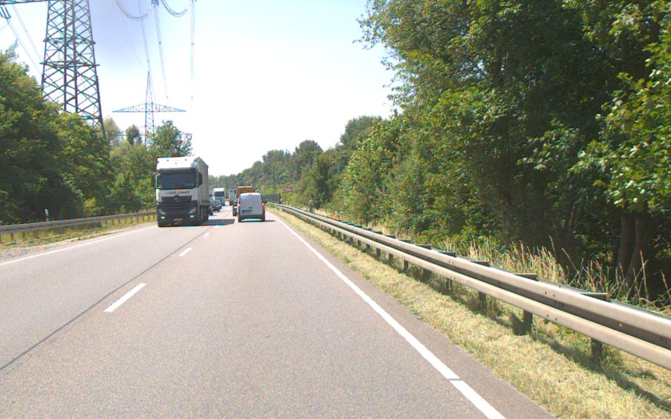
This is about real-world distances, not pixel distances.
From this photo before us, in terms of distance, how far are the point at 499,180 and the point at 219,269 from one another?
665cm

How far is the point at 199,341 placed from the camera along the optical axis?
31.3ft

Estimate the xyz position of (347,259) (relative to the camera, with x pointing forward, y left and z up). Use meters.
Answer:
(21.36, -0.28, -1.13)

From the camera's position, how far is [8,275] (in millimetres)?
17324

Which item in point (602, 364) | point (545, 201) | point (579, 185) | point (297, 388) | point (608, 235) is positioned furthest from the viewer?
point (608, 235)

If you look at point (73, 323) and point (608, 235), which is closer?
point (73, 323)

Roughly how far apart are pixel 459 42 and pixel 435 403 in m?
14.4

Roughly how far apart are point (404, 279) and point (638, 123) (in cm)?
474

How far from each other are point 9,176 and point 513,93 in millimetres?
39849

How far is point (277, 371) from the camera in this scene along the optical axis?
789cm

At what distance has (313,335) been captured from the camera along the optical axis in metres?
9.98

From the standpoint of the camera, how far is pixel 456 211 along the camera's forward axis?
2594 cm

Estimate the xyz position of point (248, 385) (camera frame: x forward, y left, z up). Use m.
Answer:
(7.44, 0.73, -1.40)

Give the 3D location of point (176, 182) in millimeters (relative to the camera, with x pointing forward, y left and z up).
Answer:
(54344, 9774, 1588)

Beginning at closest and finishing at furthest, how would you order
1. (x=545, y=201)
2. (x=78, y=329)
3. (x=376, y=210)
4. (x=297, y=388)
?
(x=297, y=388), (x=78, y=329), (x=545, y=201), (x=376, y=210)

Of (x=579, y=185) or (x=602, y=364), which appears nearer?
(x=602, y=364)

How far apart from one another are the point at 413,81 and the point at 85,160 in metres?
52.7

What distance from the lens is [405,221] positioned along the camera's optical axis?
31364 mm

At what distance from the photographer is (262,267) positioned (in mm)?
19619

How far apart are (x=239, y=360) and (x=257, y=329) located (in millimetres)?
1901

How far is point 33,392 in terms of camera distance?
6.85 metres

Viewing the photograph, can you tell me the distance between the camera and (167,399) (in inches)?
267

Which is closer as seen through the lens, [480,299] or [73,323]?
[73,323]
